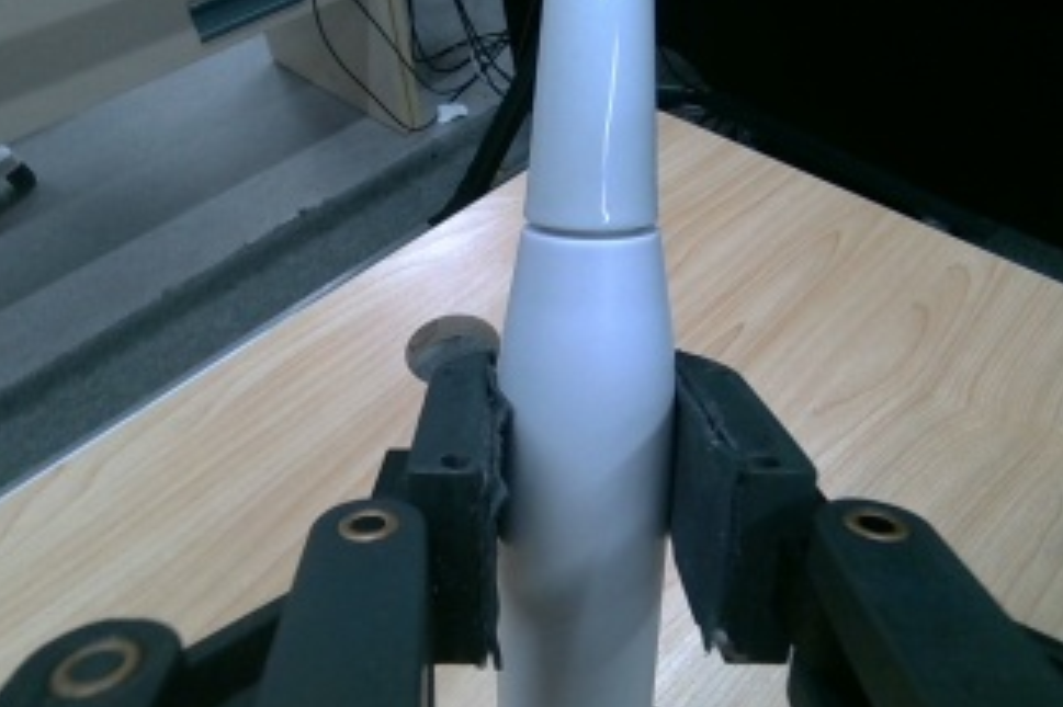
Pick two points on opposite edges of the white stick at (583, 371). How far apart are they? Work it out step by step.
Actual size ~ 2.2 cm
Endpoints: (501, 371), (673, 371)
Apparent size = 673 - 501 = 172 px
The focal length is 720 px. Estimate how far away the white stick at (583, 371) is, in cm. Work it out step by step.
Depth = focal length * actual size / apparent size = 720 * 2.2 / 172 = 9.2 cm
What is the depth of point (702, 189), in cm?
44.2
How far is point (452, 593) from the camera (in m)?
0.077
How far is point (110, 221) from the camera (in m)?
1.466
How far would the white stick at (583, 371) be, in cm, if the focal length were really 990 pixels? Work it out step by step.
Depth = focal length * actual size / apparent size = 990 * 2.2 / 172 = 12.7 cm
